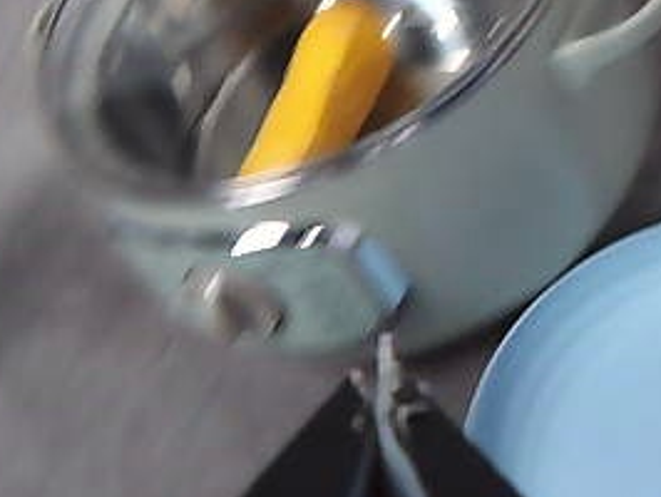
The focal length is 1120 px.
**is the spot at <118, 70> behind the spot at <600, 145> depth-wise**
Yes.

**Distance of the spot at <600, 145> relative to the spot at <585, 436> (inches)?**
4.4

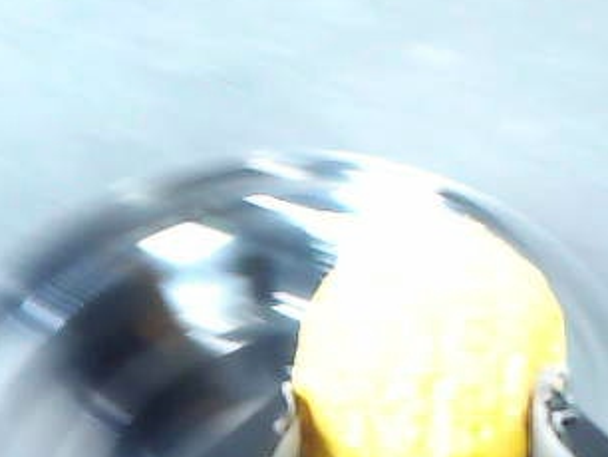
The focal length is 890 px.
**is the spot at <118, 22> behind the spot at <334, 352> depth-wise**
Yes.

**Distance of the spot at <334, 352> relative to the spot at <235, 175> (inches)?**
9.0

